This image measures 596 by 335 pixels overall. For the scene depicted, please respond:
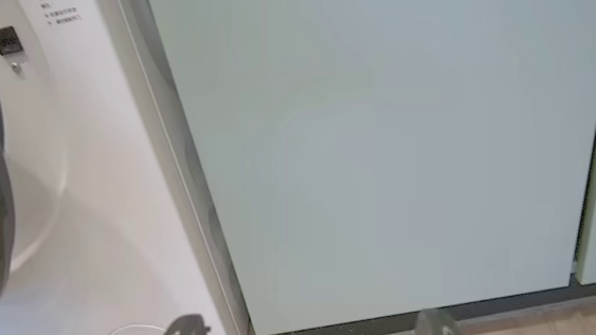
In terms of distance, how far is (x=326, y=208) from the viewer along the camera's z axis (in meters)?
0.564

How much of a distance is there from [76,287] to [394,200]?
38.1 cm

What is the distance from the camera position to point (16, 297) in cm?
59.8

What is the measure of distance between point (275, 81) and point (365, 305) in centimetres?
30.8

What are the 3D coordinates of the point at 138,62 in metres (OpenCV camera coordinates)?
(-0.145, -0.093, 0.487)

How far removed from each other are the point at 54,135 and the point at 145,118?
9.7 centimetres

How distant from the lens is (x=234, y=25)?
0.473 meters

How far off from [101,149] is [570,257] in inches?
21.77

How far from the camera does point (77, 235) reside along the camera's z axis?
1.830ft

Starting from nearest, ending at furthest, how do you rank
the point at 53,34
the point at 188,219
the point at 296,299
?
the point at 53,34 < the point at 188,219 < the point at 296,299

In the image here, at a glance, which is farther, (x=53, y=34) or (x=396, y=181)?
(x=396, y=181)

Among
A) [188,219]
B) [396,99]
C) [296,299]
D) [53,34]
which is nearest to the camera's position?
[53,34]

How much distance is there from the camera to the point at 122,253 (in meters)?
0.571

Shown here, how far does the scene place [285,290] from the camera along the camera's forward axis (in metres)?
0.613

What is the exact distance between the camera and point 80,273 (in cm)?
58.4

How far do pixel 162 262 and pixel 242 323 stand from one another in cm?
18.5

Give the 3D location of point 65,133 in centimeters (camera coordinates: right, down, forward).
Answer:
(-22.3, -3.1, 50.5)

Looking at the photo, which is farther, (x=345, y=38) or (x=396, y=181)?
(x=396, y=181)

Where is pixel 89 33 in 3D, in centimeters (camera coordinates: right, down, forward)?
(-17.8, -11.3, 46.2)

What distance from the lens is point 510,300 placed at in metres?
0.664

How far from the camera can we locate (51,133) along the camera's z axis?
1.697 ft

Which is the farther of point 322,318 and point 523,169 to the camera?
point 322,318

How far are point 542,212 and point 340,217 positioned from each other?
0.235m
